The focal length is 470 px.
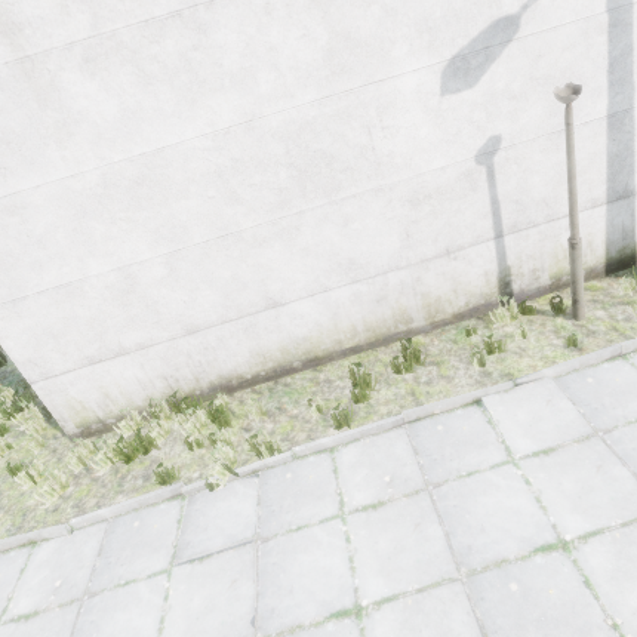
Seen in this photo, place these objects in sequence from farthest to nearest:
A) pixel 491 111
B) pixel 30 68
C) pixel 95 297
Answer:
pixel 95 297, pixel 491 111, pixel 30 68

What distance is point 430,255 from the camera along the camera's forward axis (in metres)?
7.08

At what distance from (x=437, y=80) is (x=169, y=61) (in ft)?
10.9

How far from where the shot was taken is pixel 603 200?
271 inches

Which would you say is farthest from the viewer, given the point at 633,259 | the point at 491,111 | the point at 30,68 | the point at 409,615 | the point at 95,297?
the point at 633,259

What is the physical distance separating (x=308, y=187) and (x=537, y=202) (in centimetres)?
343

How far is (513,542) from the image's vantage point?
4.66m

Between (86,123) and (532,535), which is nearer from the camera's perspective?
(532,535)

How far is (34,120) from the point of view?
568 cm

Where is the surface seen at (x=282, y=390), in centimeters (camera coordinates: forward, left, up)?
(767, 55, -110)

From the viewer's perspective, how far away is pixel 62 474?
7.18m

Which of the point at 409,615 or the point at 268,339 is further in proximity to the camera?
the point at 268,339

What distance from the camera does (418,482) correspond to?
218 inches

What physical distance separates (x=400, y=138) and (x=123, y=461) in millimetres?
6157

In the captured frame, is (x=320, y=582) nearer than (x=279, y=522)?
Yes

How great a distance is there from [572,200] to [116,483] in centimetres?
735

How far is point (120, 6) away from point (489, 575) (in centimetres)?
701

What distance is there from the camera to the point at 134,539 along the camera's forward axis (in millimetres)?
6141

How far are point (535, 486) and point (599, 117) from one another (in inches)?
198

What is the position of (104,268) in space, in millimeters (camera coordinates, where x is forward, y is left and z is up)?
(6707, 2954, 722)

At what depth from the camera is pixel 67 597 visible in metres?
5.76

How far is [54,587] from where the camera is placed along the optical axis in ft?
19.5

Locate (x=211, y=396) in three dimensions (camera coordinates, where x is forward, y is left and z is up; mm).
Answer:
(7985, 1729, -1227)
